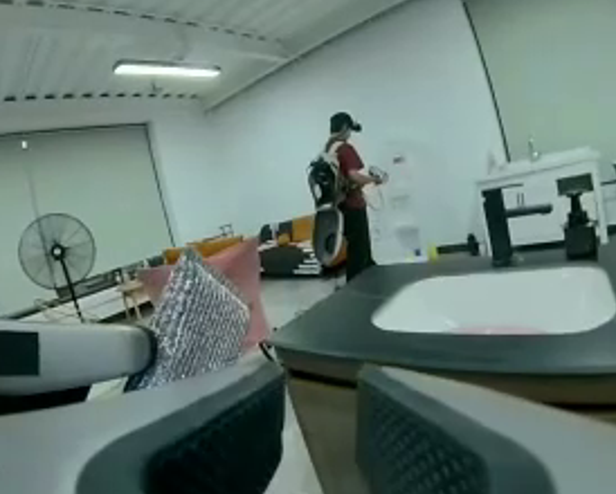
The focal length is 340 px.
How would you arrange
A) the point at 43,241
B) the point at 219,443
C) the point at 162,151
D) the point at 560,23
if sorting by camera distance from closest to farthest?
the point at 219,443 → the point at 560,23 → the point at 43,241 → the point at 162,151

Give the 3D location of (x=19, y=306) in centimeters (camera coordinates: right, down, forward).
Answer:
(-334.1, 77.7, 328.5)

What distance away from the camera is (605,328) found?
377mm

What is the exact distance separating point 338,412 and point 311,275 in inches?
124.71

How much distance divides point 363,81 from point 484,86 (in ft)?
4.317

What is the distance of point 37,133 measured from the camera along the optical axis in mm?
3354

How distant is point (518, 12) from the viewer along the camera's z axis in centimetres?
241.4

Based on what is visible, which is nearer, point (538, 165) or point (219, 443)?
point (219, 443)

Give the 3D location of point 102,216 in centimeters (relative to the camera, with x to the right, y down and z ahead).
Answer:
(-268.5, -34.7, 404.7)

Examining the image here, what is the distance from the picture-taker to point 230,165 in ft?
16.345

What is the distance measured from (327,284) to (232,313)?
3.262 metres

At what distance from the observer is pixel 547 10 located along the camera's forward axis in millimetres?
2252

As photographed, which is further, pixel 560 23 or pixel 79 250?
pixel 79 250

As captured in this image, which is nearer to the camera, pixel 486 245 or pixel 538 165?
pixel 538 165

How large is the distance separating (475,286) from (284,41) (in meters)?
3.968

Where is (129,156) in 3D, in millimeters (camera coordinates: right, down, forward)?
(-2482, -1215, 4277)

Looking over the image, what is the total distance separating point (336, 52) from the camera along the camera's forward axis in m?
3.550

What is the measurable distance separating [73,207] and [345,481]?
441.4cm

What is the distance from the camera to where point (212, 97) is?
481.0 cm

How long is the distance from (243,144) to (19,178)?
117.35 inches

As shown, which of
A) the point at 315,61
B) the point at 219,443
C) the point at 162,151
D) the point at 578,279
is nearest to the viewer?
the point at 219,443

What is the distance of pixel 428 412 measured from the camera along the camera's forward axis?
0.080m

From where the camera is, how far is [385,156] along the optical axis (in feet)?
11.239
